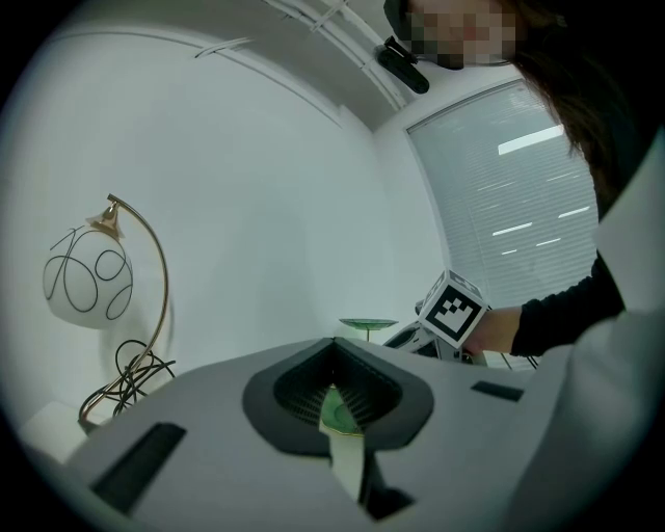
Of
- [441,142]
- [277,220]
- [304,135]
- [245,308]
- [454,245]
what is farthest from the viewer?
[441,142]

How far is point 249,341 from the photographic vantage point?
1.047ft

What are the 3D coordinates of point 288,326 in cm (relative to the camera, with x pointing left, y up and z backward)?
(11.8, -16.9, -39.3)

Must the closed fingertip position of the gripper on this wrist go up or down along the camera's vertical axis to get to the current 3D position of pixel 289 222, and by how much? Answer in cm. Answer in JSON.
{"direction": "up", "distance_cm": 17.7}

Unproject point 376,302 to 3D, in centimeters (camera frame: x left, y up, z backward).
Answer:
(-20.1, -18.0, -69.0)

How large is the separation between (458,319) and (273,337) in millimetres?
382

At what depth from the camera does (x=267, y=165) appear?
43.7cm

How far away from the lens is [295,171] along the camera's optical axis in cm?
51.3

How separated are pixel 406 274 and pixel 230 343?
0.822 metres

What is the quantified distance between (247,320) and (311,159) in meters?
0.633

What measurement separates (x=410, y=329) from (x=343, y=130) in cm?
116.7

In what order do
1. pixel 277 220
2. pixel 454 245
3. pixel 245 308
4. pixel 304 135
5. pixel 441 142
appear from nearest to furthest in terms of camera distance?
pixel 245 308, pixel 277 220, pixel 304 135, pixel 454 245, pixel 441 142

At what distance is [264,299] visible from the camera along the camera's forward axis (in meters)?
0.366

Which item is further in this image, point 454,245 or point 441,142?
point 441,142

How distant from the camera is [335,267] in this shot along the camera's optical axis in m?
0.554

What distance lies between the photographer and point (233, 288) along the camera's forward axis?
1.054 feet

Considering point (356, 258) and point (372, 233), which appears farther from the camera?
point (372, 233)

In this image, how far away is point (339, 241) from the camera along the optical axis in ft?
1.959

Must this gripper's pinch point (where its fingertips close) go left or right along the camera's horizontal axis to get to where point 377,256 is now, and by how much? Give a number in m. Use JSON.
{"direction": "right", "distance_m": 0.219}

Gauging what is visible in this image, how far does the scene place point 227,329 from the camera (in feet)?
0.957

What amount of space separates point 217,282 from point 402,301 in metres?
0.812

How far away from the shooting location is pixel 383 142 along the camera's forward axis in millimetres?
1122

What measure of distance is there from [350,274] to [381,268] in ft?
0.811

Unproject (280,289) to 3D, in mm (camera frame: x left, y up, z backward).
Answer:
(139, -68, -401)

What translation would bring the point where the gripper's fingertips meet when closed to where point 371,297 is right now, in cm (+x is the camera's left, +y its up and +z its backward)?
(-16.3, -9.7, -55.8)

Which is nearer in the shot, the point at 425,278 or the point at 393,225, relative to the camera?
the point at 425,278

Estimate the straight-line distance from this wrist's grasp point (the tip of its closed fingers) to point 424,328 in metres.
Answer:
0.169
